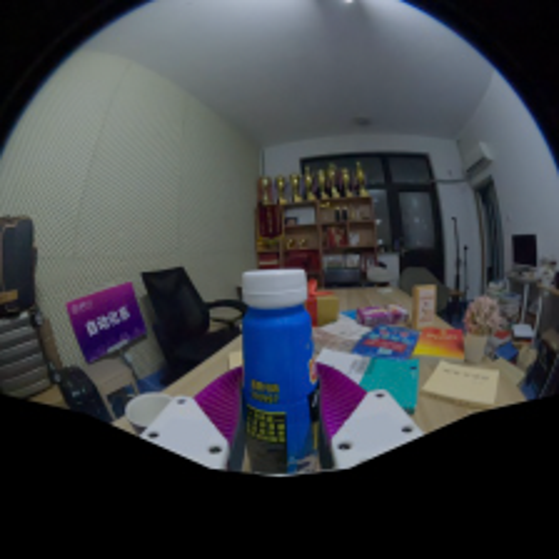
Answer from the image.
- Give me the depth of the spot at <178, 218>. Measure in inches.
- 71.1 inches.
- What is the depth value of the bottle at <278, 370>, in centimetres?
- 9.6 centimetres.
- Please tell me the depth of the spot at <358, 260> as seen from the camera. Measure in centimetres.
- 295.1 centimetres.
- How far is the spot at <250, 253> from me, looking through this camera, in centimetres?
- 324.3 centimetres.
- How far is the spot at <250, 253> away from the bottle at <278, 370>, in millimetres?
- 3207 millimetres.
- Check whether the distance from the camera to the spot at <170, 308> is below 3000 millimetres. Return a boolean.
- True
